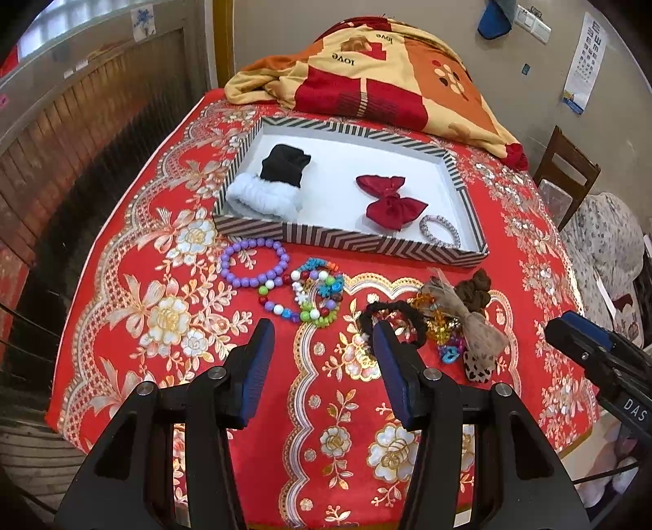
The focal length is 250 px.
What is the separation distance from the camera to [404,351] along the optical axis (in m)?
0.093

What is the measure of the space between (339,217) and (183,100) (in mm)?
606

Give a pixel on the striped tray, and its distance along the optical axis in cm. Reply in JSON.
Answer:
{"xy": [351, 241], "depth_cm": 26.1}

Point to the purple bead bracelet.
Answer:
[254,263]

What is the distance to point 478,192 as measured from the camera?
38.5 cm

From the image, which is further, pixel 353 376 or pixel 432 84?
pixel 432 84

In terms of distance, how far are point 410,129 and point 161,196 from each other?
1.579 feet

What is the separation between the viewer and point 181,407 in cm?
6.4

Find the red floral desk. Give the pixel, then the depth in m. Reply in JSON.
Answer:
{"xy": [135, 285], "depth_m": 0.227}

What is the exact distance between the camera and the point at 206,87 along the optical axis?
1.915 ft

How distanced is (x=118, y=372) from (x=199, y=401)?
21.9cm

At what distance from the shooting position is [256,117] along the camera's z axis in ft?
1.346

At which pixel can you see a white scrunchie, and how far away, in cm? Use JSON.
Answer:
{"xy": [261, 198], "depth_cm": 25.8}

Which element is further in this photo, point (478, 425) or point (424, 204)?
point (424, 204)

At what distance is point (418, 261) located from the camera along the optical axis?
287mm

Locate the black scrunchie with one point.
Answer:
(391, 322)

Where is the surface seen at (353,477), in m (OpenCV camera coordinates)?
(0.027, 0.188, 0.166)

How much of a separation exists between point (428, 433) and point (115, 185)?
1.897ft

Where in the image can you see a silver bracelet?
[440,230]

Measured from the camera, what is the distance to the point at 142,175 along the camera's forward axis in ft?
1.020

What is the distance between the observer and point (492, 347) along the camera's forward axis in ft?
0.663

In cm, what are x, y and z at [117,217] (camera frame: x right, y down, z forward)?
(-29.6, -7.2, 26.8)
